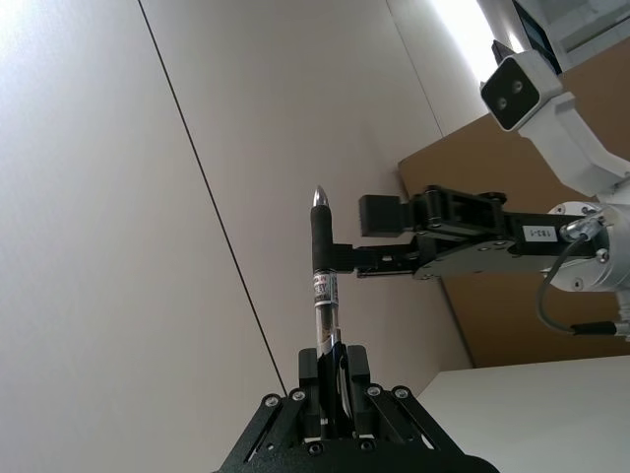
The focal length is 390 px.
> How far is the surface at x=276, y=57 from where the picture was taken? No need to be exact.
Roughly 82 cm.
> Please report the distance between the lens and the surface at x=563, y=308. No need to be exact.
It's roughly 80 cm from the lens.
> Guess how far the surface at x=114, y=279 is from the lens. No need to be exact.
48 cm.
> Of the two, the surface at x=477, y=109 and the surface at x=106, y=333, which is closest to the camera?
Should be the surface at x=106, y=333.
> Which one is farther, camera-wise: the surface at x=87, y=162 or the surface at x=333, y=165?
Farther: the surface at x=333, y=165
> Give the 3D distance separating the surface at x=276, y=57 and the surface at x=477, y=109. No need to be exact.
About 99 cm.
